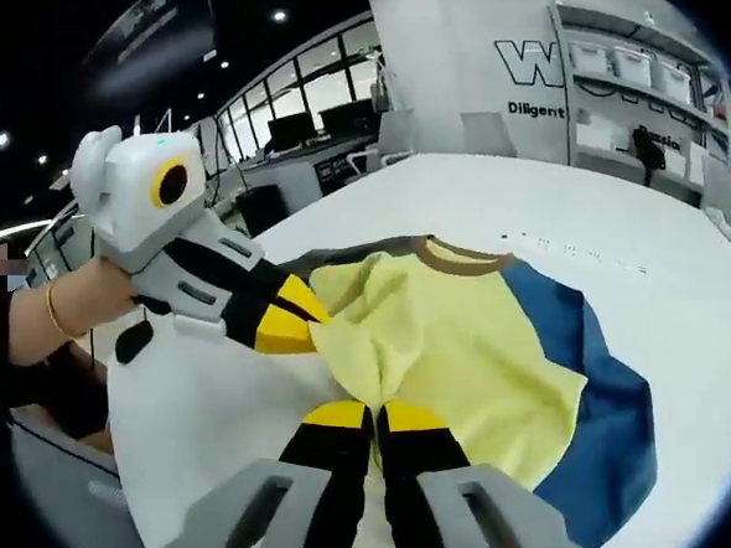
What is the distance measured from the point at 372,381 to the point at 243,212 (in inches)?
103.72

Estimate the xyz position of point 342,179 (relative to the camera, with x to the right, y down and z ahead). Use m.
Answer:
(-0.194, -0.801, 2.103)

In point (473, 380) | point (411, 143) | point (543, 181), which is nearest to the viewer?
point (473, 380)

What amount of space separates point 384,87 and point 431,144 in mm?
709

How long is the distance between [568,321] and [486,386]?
10.7cm

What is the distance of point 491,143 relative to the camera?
1.494 meters

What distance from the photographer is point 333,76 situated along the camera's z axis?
293.4 cm

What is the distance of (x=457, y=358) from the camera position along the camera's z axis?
19.9 centimetres

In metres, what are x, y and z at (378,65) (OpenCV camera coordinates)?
(0.109, -1.915, 1.830)

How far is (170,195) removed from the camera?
10.6 cm

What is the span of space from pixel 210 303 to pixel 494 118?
2067 millimetres

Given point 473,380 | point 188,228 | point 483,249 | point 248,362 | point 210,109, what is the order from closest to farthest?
point 188,228
point 473,380
point 248,362
point 483,249
point 210,109

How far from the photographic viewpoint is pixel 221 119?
15.683 feet

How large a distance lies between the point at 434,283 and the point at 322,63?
4093 mm

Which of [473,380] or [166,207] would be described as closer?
[166,207]

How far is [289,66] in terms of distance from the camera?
315.3 cm

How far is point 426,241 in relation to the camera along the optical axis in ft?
1.173

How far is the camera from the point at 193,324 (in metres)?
0.116

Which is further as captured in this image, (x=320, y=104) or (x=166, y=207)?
(x=320, y=104)

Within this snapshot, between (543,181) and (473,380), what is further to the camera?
(543,181)

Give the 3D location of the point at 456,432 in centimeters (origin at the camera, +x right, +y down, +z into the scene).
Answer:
(6.2, 10.8, 14.8)

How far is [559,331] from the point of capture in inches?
7.28

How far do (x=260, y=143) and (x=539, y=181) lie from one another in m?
5.411
